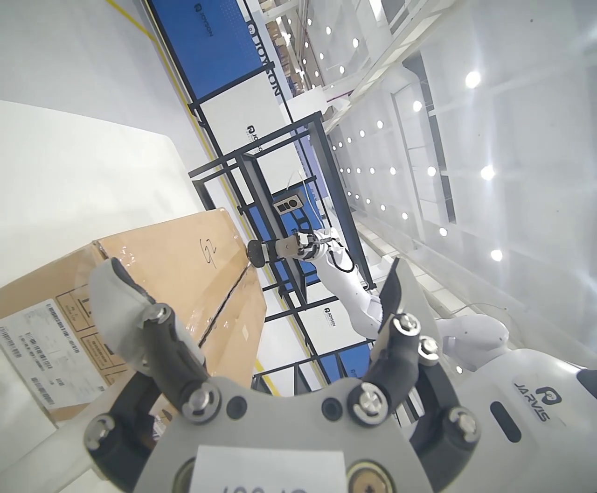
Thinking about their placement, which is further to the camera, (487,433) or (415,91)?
(415,91)

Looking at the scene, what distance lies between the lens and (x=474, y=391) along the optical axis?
0.401 metres

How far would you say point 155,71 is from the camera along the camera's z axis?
2.137 meters

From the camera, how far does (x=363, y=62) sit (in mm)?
4572

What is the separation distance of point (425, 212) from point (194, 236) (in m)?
5.983

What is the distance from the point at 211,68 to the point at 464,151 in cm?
439.6

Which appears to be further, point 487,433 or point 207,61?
point 207,61

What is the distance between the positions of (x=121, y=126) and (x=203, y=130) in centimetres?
278.1

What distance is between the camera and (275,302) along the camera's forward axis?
305.5 centimetres

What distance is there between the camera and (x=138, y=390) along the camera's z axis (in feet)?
0.261

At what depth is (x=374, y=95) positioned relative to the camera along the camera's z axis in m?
4.949

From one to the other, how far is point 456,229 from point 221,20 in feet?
17.641

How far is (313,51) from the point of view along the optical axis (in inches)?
186.34

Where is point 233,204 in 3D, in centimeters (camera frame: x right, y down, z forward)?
(-70.8, -63.5, 307.8)

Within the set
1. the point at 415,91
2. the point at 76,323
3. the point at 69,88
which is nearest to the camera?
the point at 76,323

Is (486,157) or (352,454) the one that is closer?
(352,454)

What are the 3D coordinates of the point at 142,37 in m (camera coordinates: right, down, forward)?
(-1.450, -2.159, 2.065)

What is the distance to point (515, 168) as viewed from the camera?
130.67 inches

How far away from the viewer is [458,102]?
12.004ft

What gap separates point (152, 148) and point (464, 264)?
19.818ft

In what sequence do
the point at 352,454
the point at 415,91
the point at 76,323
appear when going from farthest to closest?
1. the point at 415,91
2. the point at 76,323
3. the point at 352,454

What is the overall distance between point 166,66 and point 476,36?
14.655 feet

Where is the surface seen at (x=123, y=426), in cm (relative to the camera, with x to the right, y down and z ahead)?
(-5.1, 5.6, 6.6)
